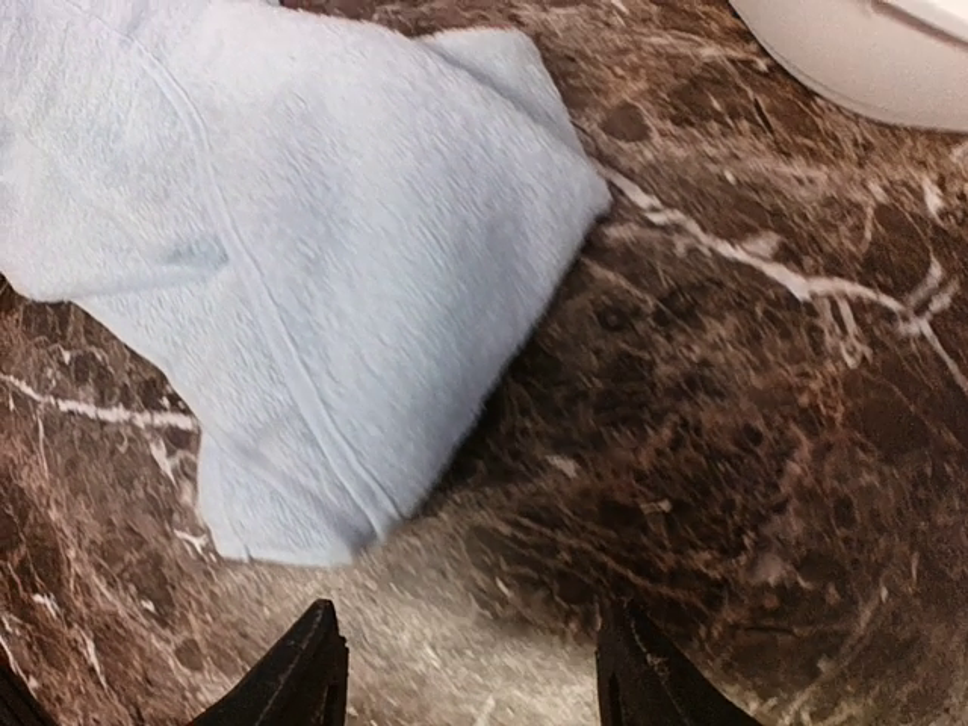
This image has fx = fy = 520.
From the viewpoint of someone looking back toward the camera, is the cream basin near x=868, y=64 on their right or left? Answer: left
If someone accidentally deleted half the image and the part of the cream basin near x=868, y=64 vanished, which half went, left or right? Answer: right
